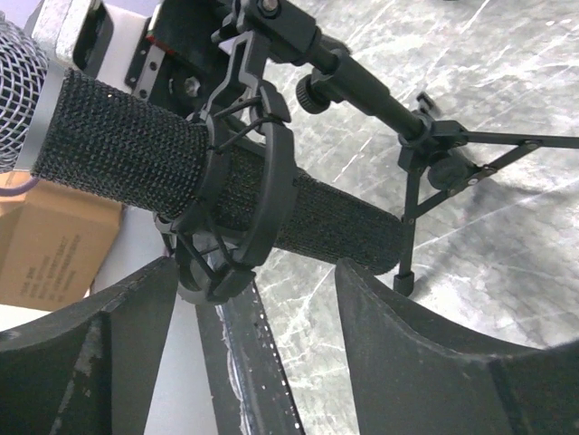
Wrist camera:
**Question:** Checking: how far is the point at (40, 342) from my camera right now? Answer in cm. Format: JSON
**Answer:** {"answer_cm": 6.5}

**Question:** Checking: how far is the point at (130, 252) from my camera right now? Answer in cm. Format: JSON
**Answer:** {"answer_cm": 84.7}

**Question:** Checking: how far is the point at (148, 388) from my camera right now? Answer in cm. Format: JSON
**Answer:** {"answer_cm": 11.4}

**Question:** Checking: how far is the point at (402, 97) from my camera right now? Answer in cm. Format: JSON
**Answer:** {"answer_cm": 38.6}

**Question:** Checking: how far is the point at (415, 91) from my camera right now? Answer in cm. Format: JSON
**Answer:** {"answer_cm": 37.5}

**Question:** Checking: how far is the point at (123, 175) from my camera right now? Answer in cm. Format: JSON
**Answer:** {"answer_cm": 13.3}

